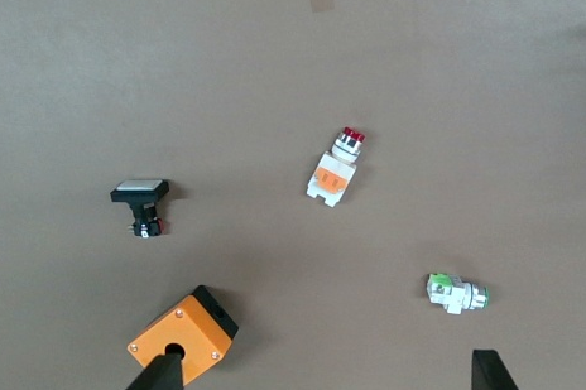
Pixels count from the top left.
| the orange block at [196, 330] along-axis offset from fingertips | 32.9 cm |
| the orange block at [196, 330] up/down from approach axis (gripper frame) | Down by 12.4 cm |
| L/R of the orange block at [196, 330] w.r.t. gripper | Left |
